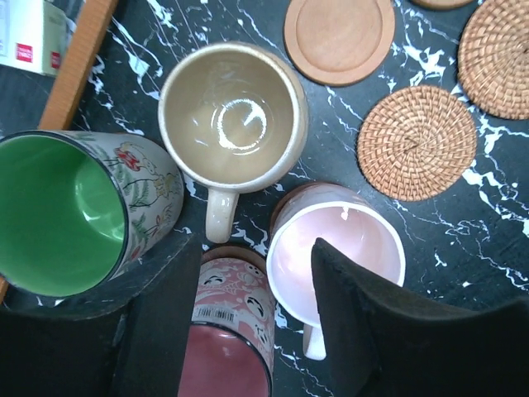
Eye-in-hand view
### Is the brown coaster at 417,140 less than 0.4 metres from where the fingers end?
yes

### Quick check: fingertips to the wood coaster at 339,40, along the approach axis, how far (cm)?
19.0 centimetres forward.

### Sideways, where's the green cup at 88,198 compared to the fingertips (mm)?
Close to 150 millimetres to the left.

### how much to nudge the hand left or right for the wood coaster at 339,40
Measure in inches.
Maybe 2.6 inches to the right.

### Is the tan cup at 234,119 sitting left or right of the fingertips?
Hmm, left.

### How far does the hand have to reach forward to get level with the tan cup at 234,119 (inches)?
That'd be 5.8 inches.

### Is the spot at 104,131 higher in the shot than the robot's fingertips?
Yes.

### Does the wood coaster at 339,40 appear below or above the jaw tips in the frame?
In the frame, the wood coaster at 339,40 is above the jaw tips.

